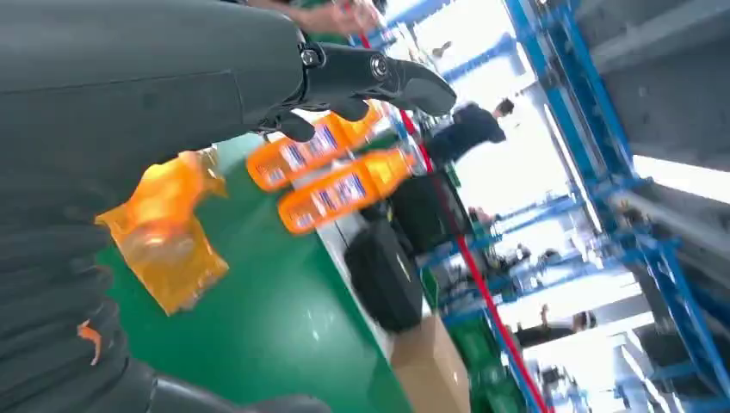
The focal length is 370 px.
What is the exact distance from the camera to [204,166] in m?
0.577

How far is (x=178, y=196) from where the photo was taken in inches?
18.99

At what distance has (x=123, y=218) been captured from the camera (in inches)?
16.23

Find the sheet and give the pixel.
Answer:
(159, 229)
